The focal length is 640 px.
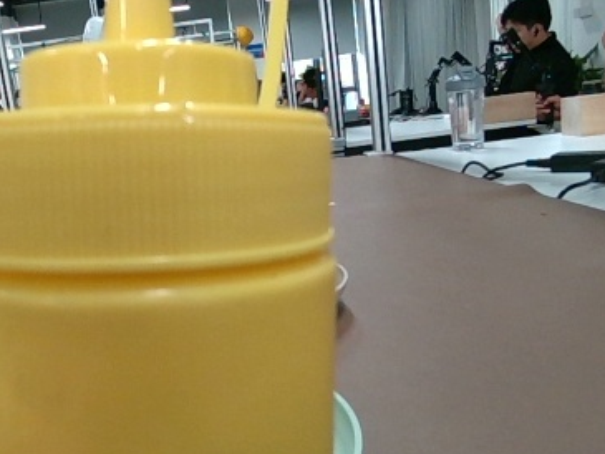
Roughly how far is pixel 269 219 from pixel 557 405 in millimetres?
315

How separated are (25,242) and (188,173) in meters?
0.023

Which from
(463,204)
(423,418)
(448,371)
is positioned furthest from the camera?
(463,204)

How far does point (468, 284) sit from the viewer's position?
0.571 meters

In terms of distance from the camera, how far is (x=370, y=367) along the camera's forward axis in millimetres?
420

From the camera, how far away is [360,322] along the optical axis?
505 mm

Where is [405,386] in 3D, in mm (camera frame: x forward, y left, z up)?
(389, -60, -95)

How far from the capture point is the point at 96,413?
78 mm

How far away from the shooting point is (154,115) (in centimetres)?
7.8

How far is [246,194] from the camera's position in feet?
0.277

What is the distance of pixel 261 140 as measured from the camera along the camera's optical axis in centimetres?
8.6

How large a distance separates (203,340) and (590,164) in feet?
3.607

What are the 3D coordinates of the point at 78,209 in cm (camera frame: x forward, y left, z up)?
(7.7, 2.8, 0.2)

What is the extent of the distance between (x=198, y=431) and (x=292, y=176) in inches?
1.44

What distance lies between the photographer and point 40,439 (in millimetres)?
79

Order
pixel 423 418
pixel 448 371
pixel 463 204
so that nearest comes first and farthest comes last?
pixel 423 418, pixel 448 371, pixel 463 204

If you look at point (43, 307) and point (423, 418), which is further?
point (423, 418)

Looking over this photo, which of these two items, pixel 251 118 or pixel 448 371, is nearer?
pixel 251 118

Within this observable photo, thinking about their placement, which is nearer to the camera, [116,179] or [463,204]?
[116,179]

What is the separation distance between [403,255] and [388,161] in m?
0.864

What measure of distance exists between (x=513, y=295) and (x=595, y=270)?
9.5 centimetres

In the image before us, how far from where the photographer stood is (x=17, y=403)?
0.261 ft

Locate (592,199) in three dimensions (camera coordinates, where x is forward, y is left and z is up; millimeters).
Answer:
(883, -374, 35)
